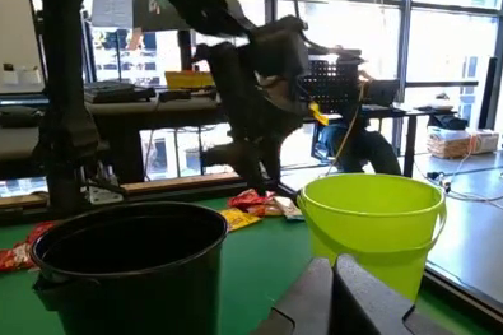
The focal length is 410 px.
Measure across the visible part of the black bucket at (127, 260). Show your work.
True span ≈ 12.4 cm
Opposite edges: (35, 283), (217, 279)
Apparent span = √((217 - 35)² + (283 - 279)²) = 182 px
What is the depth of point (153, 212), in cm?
39.7
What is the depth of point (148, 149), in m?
1.151
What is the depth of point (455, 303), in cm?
42.5
